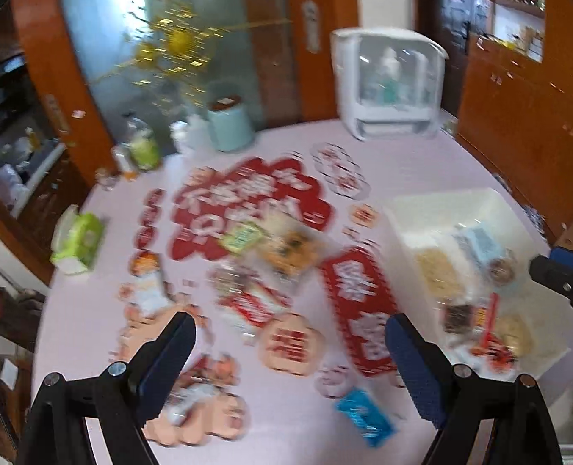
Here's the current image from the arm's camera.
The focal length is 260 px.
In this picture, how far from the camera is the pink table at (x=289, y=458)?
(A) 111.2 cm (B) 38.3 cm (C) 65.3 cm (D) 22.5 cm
(D)

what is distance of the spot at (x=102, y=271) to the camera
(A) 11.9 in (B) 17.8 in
(B)

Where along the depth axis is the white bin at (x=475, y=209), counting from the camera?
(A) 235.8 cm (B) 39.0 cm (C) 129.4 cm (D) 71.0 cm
(B)

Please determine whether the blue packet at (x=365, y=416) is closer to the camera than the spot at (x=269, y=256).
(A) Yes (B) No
(A)

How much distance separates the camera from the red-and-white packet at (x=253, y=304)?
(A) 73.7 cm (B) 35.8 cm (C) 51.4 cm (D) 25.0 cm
(B)

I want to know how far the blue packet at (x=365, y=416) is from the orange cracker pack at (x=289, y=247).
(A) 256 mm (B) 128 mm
(A)

